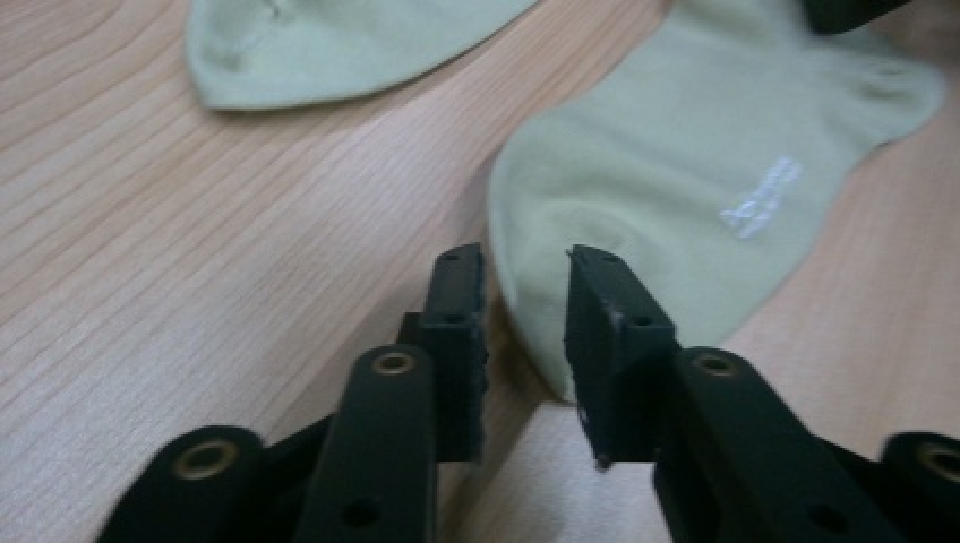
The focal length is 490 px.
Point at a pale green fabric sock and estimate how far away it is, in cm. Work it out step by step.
Location: (678, 173)
Endpoints: (601, 87), (786, 272)
Span in pixels = sqrt((786 - 601)^2 + (272 - 87)^2) = 262 px
Real span: about 7.7 cm
Distance = focal length * real span / span in pixels = 490 * 7.7 / 262 = 14.4 cm
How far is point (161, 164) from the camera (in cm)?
12.1
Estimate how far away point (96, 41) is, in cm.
13.2
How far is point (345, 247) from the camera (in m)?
0.120
